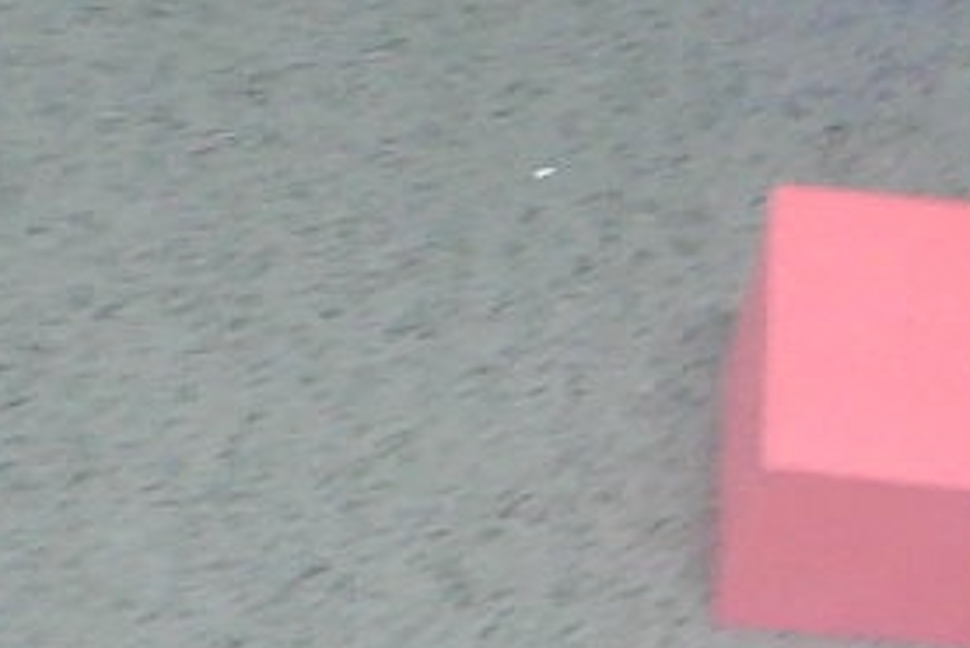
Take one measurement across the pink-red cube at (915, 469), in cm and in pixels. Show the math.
True span ≈ 8.3 cm
Opposite edges: (899, 638), (941, 202)
Apparent span = √((941 − 899)² + (638 − 202)²) = 438 px
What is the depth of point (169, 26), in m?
0.40
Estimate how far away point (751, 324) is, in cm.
32.3
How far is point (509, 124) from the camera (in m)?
0.39
